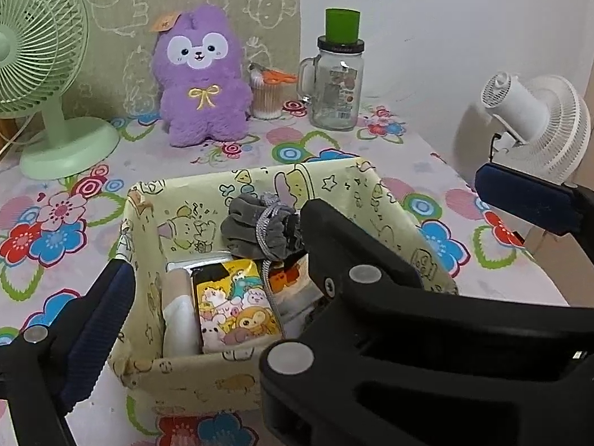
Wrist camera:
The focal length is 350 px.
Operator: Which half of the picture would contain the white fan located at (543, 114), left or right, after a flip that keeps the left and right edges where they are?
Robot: Right.
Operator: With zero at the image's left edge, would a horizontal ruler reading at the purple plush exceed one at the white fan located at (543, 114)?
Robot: No.
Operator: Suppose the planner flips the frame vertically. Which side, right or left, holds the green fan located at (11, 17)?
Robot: Left.
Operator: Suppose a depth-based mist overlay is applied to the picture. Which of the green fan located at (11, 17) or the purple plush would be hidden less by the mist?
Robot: The green fan.
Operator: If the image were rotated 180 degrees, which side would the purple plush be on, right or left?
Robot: Right.
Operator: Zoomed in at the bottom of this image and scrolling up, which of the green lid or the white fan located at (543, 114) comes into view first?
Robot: The white fan.
